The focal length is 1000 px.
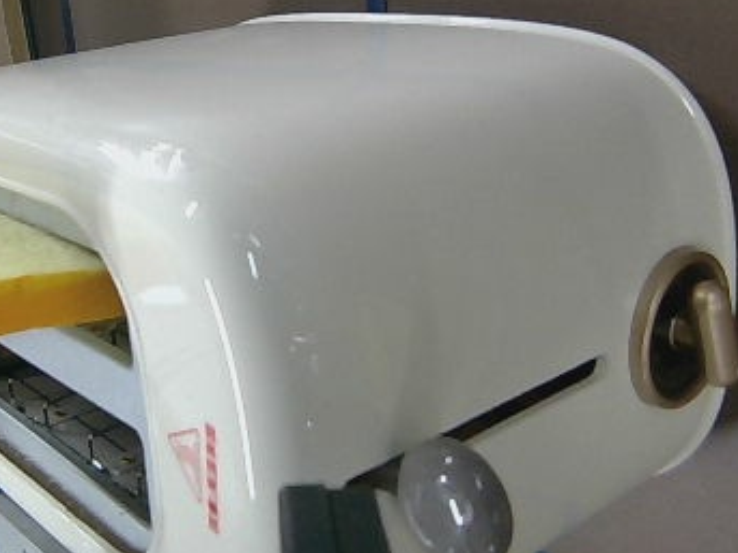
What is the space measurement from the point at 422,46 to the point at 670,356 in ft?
0.34

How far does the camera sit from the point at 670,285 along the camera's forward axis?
0.809 ft

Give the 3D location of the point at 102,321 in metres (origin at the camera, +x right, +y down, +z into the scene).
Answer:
(-0.068, 0.012, 0.252)

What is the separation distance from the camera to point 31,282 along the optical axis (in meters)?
0.21

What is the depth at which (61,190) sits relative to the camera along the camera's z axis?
0.706 ft

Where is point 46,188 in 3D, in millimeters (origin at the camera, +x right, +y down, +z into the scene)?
(-73, -20, 220)

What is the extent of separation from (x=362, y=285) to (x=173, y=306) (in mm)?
37

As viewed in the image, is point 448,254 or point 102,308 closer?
point 448,254

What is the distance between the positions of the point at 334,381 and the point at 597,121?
0.328ft

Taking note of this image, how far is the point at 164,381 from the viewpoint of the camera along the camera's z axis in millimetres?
205

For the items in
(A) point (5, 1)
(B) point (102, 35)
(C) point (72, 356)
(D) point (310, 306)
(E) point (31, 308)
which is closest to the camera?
(D) point (310, 306)

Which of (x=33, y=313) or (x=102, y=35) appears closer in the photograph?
(x=33, y=313)

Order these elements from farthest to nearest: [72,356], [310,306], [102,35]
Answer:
[102,35] → [72,356] → [310,306]

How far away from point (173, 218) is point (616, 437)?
0.404 ft

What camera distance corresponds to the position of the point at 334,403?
18.9cm

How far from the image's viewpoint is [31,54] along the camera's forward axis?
0.56m

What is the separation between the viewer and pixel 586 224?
0.23 meters

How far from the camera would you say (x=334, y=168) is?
0.20 meters

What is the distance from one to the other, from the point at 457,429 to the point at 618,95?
9.7cm

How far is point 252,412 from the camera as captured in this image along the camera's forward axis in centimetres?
18.6

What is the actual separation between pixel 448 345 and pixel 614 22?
135mm

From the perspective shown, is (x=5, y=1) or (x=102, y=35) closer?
(x=102, y=35)

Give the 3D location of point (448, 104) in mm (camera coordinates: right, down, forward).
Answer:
(18, -39, 229)
